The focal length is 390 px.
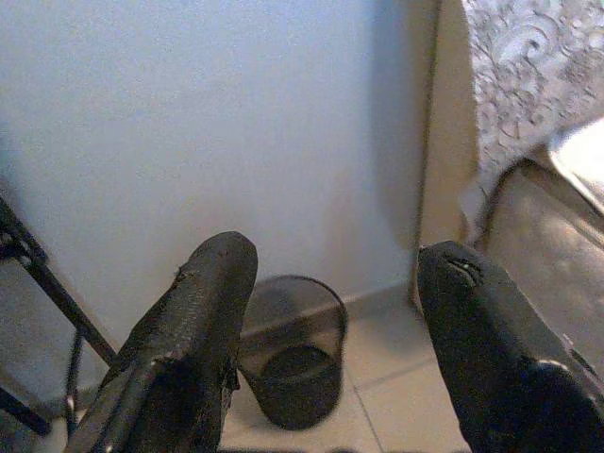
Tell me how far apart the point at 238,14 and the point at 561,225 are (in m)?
0.54

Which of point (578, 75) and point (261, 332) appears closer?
point (578, 75)

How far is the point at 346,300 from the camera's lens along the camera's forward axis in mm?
990

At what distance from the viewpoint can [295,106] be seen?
2.141 ft

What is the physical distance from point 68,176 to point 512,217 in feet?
2.32

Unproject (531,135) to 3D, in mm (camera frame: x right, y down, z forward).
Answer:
(300, -120, 508)

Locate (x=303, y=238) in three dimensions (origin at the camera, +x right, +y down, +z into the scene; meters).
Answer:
(-0.005, 0.027, 0.830)

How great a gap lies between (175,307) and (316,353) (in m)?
0.88

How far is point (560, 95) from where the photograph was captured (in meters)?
0.48

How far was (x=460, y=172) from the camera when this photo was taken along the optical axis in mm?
576

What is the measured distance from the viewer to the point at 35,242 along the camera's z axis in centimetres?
64.2

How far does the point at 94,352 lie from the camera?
32.37 inches

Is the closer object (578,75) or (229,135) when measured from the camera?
(578,75)

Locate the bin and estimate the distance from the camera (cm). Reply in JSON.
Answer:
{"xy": [294, 349], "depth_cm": 91.3}

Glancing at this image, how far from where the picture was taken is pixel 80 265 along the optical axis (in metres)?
0.71

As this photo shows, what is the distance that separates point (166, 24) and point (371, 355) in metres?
0.79

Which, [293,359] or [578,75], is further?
[293,359]

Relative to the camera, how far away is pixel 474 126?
0.49 metres
